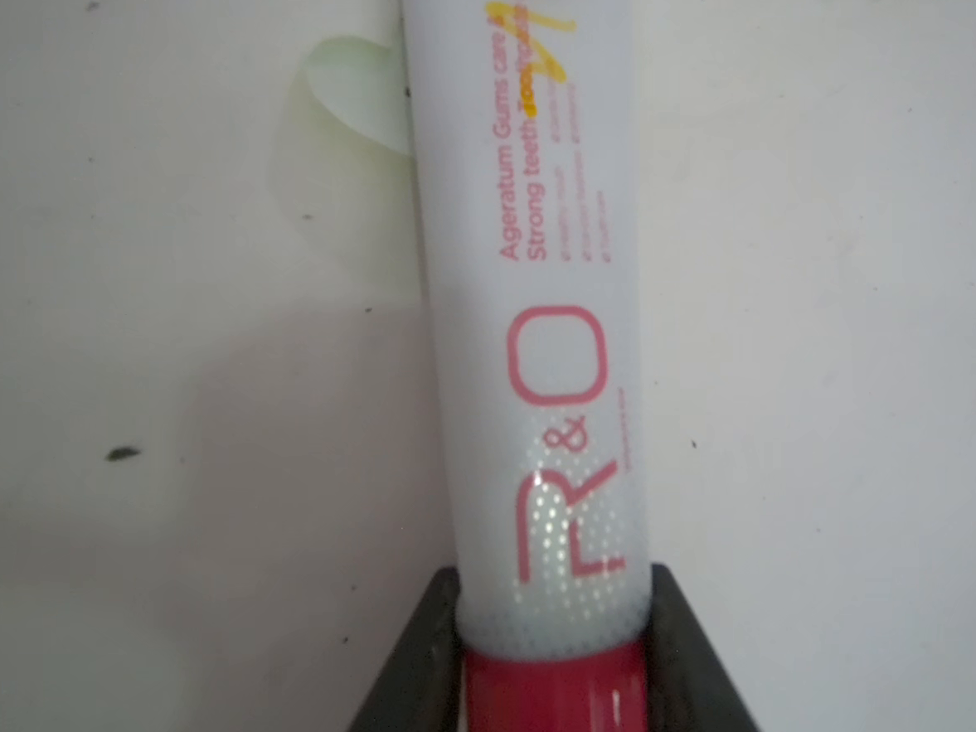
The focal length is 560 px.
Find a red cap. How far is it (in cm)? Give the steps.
Location: (555, 719)
Opposite edges: (468, 729), (647, 717)
Span in the image = √((647 − 468)² + (729 − 717)²) = 179 px
Actual span ≈ 2.5 cm
Distance from the camera = focal length × actual span / span in the image = 560 × 2.5 / 179 = 7.8 cm
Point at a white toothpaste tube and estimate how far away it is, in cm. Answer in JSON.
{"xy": [534, 217], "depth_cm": 8.8}
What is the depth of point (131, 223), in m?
0.10
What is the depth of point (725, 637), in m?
0.11
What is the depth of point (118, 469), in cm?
8.9
